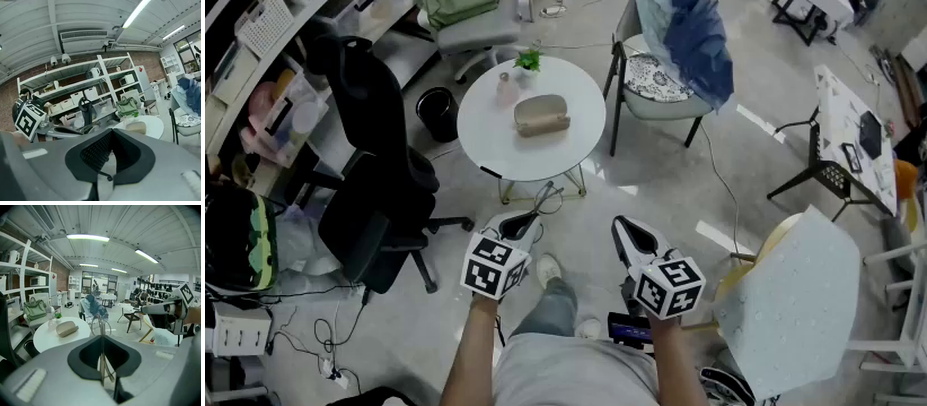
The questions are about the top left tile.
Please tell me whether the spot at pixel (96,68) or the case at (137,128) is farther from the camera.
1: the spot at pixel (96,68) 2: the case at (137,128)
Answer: 1
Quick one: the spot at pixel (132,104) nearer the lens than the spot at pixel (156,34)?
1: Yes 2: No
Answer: 1
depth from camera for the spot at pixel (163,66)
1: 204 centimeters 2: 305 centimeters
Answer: 2
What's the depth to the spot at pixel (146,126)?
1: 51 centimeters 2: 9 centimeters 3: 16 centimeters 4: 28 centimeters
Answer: 1
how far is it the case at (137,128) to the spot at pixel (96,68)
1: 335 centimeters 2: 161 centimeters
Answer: 2
